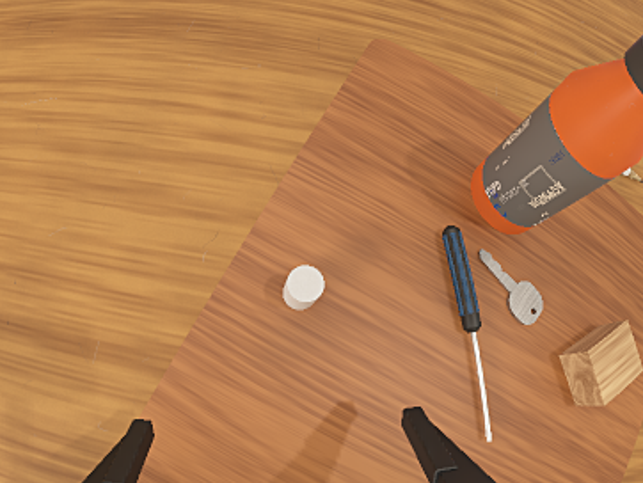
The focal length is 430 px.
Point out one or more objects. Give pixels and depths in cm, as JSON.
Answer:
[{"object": "bottle", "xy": [579, 137], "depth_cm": 16.2}, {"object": "cap", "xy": [302, 286], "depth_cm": 19.5}, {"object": "key", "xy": [517, 292], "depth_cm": 23.7}, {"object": "screwdriver", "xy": [466, 302], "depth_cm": 22.1}, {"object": "block", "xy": [601, 364], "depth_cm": 20.8}]

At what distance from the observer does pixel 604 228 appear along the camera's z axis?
0.270 metres

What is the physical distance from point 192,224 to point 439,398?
160 millimetres

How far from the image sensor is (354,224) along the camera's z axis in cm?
23.5

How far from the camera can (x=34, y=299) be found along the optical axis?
19.3 cm

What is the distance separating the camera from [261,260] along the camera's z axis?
0.722 ft

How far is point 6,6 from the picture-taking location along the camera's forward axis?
0.825 feet

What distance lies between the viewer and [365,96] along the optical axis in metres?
0.263

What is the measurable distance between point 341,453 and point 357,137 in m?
0.175

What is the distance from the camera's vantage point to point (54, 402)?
17.9cm

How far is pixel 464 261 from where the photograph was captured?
0.746 ft

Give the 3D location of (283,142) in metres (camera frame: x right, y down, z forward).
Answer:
(-0.021, -0.057, 0.244)

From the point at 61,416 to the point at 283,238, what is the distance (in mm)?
149

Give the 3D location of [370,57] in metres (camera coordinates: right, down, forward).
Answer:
(0.035, -0.124, 0.275)

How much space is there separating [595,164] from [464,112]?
0.123 metres
